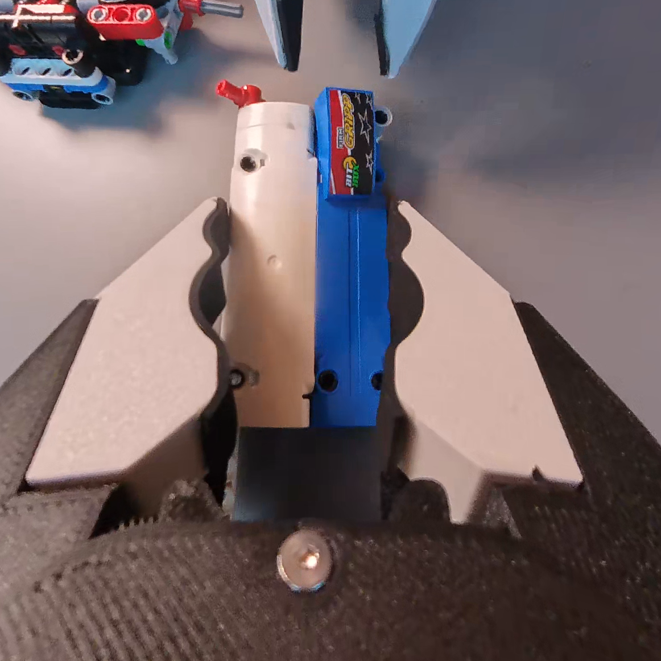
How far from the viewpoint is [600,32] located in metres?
0.151

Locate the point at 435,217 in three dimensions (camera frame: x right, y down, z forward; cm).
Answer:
(3.5, -4.0, 15.2)

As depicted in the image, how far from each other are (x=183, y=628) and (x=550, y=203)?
0.150 metres

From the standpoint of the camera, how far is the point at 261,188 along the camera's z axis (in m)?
0.132

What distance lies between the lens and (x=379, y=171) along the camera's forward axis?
144mm

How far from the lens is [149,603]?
0.052m

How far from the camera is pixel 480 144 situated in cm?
15.2

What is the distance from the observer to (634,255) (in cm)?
14.7

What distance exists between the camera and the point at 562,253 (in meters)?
0.148

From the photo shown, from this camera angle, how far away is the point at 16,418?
0.071m

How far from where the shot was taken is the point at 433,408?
2.98 inches

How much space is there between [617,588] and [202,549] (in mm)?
47

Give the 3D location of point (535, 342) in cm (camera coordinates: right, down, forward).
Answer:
(3.7, 0.1, 8.7)

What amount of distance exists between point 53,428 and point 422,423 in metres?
0.055

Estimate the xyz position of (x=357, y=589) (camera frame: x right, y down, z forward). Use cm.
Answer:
(0.3, 2.6, 5.4)

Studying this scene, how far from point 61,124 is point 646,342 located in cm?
21.6
